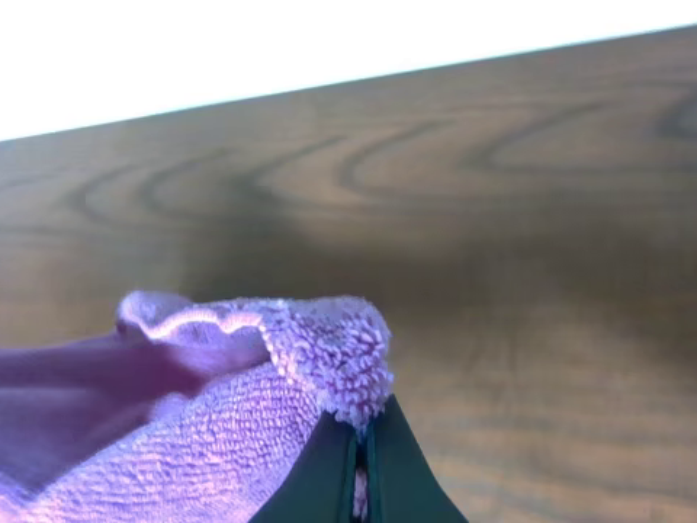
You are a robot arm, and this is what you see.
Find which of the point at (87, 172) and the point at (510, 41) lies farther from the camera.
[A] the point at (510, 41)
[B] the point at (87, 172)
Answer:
B
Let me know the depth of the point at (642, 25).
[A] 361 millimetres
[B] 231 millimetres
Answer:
A
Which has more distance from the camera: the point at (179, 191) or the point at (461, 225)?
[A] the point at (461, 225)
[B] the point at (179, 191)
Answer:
B
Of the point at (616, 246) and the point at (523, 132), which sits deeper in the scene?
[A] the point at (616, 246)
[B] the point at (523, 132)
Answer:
B
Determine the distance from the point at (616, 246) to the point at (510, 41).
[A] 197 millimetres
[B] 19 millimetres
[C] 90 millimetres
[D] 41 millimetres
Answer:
A
